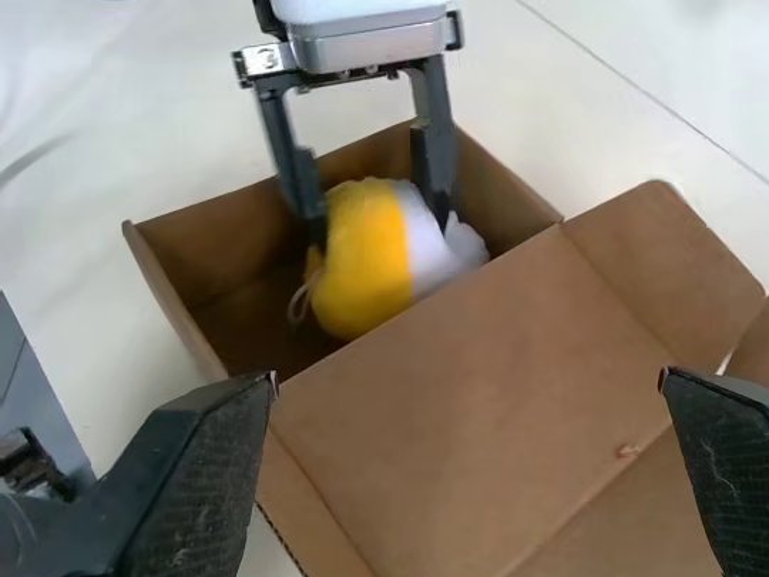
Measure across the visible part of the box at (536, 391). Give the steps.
Real size: about 19.7 cm
Endpoints: (273, 526), (755, 280)
Size in the image = sqrt((755 - 273)^2 + (526 - 280)^2) = 541 px
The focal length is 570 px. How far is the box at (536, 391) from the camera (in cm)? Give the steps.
Distance from the camera = focal length * real size / size in the image = 570 * 19.7 / 541 = 20.8 cm
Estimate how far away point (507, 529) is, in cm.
19.9
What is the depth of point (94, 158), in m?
0.309
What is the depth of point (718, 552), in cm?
8.3
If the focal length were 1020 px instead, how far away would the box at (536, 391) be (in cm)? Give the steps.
Distance from the camera = focal length * real size / size in the image = 1020 * 19.7 / 541 = 37.1 cm
